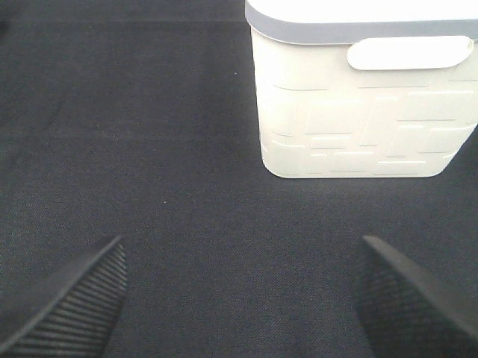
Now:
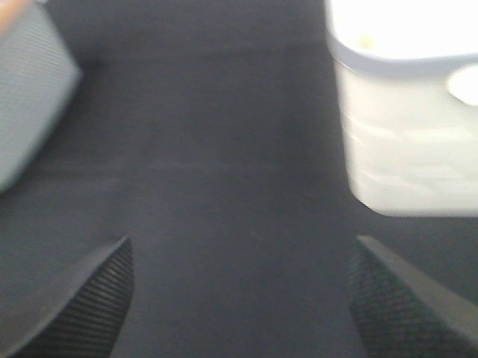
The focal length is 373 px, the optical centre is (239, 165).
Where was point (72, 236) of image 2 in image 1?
out of view
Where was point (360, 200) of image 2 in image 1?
[270, 169]
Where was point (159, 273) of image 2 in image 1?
[63, 244]
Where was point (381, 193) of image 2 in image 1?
[289, 161]
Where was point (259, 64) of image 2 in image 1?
[177, 37]
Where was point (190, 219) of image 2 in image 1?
[100, 189]
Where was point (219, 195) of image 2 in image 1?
[131, 165]
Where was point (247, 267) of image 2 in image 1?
[159, 234]
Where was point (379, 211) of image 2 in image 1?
[287, 179]
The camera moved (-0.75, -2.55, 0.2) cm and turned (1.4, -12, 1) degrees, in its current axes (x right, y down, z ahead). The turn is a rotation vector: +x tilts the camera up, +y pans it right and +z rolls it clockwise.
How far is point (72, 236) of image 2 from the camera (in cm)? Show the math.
Same point in image 1: out of view, so can't triangulate
Depth by eye ≈ 48.5 cm
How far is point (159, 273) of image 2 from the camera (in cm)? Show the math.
Same point in image 1: (63, 244)
Lens distortion: small
With the camera's turn undone = (63, 244) rotated by (-1.4, 12, -1) degrees = (152, 250)
Disparity in y = 250 − 273 = -23 px
Pixels from centre = 250 − 165 = 85 px
Depth = (focal length × move down − pixels from centre × move ahead) ÷ disparity = (373 × (-2.55) − 85 × 0.2) ÷ (-23) = (-951.15 − 17) ÷ (-23) = -968.15 ÷ (-23) = 42.1 cm
